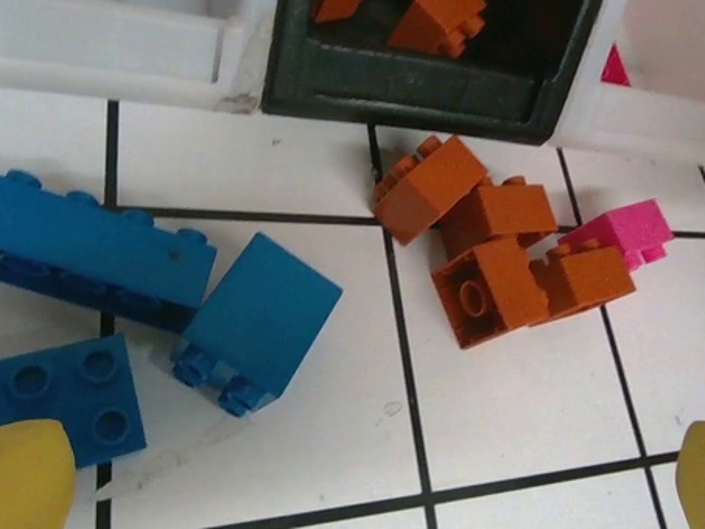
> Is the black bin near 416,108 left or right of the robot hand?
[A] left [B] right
B
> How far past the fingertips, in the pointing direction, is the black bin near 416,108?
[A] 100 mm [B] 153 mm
B
